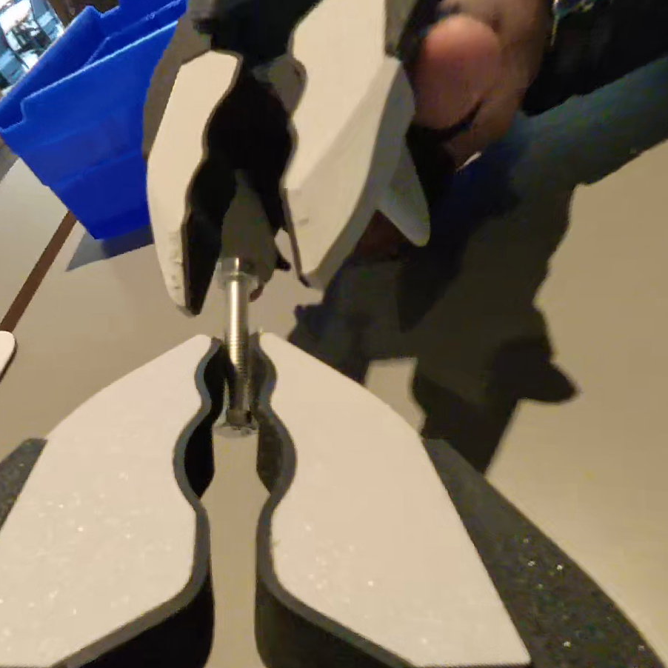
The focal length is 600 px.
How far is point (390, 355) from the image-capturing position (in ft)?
0.784

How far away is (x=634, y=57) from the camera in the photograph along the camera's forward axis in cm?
28.4

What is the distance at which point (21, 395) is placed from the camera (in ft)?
1.009

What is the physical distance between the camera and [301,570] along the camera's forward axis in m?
0.073

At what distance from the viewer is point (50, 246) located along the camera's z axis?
0.444 meters

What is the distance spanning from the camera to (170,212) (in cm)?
15.8

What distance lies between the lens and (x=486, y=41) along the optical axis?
20.0cm

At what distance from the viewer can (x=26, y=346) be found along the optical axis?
1.137ft
